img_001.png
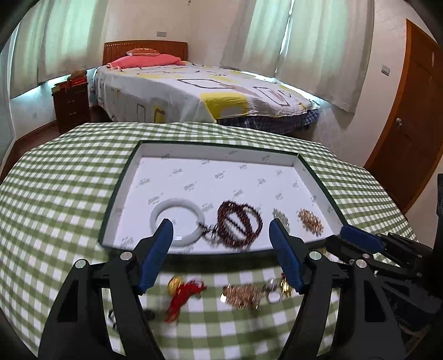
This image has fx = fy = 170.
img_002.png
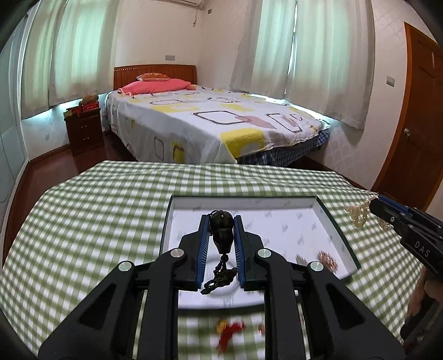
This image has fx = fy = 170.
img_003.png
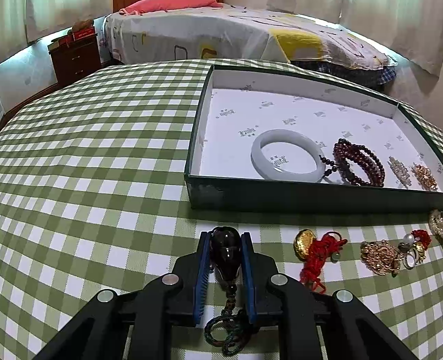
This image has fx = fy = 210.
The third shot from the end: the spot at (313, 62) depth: 1163 mm
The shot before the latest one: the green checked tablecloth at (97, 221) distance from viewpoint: 271 mm
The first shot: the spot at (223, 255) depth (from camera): 154 mm
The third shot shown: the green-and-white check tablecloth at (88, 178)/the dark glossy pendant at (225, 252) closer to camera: The dark glossy pendant
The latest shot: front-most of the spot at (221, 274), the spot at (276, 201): The spot at (221, 274)
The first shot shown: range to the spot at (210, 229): 199 mm
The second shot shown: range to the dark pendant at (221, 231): 114 mm
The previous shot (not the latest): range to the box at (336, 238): 276 mm
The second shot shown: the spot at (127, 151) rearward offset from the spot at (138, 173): 1185 mm
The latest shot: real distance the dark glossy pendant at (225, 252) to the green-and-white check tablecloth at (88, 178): 142 mm
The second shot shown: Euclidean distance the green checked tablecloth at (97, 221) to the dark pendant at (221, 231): 303 mm
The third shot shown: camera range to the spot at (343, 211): 148 mm
